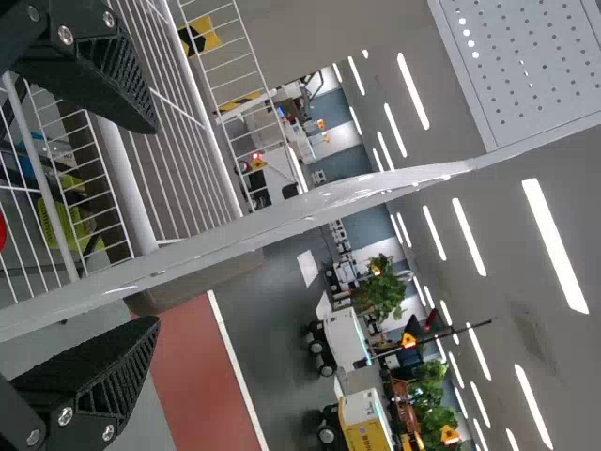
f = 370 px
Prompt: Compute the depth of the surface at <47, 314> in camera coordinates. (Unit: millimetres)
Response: Roughly 263 millimetres.

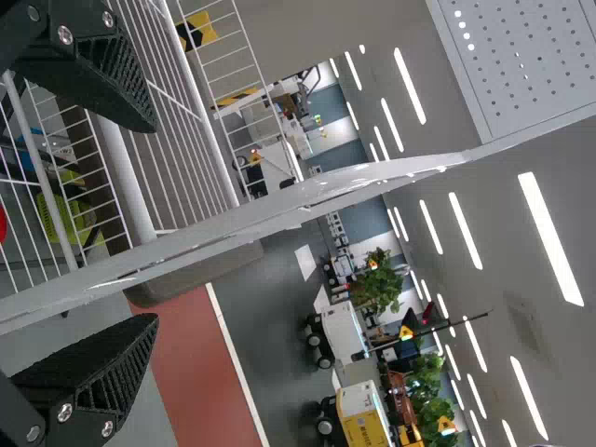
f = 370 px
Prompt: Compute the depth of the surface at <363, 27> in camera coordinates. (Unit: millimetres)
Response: Roughly 2053 millimetres.

